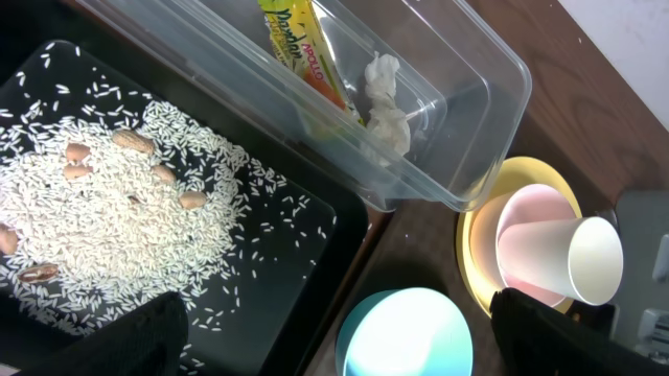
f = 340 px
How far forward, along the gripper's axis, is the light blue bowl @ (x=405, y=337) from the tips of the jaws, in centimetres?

Roughly 14.5 centimetres ahead of the tips.

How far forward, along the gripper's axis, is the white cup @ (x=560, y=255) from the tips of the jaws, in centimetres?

Roughly 15.8 centimetres ahead of the tips.

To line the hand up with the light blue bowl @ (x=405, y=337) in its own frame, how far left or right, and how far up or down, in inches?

The gripper should go 2.4 inches to the right and 7.2 inches down.

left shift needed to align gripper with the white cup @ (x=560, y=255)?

No

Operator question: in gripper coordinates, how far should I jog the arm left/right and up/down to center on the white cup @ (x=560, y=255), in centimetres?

The in-plane displacement from the gripper axis to the white cup @ (x=560, y=255) amounts to 18.7 centimetres to the right and 10.1 centimetres down.

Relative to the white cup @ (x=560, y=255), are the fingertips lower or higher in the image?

In the image, the fingertips appear lower than the white cup @ (x=560, y=255).

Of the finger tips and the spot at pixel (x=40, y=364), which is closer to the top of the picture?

The finger tips are nearer the top of the picture than the spot at pixel (x=40, y=364).

